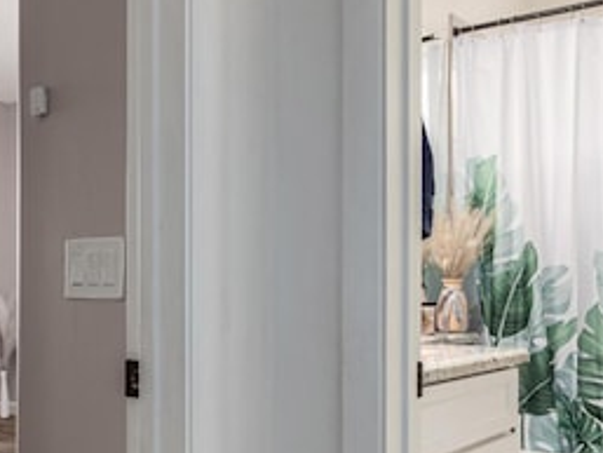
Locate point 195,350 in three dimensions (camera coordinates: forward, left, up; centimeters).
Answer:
(113, 17, -20)

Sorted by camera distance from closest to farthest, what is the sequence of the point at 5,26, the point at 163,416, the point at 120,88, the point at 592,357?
the point at 163,416 < the point at 120,88 < the point at 592,357 < the point at 5,26

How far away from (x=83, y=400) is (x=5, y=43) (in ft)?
13.6

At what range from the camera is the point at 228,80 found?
1.23 meters

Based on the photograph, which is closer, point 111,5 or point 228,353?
point 228,353

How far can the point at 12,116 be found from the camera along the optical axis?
255 inches

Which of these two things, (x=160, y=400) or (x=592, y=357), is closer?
(x=160, y=400)

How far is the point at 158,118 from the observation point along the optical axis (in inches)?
45.7

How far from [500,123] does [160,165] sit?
2.34 m

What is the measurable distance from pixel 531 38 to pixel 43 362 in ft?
8.13

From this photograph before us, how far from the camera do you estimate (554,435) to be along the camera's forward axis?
2947 millimetres

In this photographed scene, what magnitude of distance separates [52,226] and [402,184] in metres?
0.72

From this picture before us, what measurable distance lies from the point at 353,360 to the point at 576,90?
226 centimetres

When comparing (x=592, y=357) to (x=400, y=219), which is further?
(x=592, y=357)

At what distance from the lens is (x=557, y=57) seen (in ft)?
10.3

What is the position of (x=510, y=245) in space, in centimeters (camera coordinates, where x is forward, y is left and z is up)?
(316, -85, -9)

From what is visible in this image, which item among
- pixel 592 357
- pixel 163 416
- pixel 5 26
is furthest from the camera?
pixel 5 26

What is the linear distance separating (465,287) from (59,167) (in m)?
2.14

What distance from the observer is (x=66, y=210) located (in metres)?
1.46

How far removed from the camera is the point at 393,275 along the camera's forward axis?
1218 millimetres

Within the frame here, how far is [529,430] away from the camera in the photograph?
299 centimetres

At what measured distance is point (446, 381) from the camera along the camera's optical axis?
164 cm

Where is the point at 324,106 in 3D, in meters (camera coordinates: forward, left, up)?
(1.27, -0.03, 0.20)
